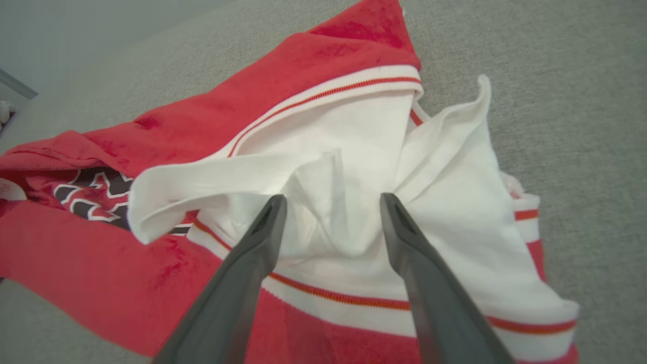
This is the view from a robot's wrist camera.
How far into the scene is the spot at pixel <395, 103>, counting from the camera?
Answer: 11.5 cm
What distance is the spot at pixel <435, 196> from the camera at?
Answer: 9.7 cm
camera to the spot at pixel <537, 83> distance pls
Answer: 12.6 cm
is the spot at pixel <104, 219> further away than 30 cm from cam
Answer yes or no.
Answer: No
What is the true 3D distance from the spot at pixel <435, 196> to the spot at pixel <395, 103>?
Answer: 4.7 cm
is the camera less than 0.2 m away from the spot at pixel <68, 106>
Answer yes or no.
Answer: No
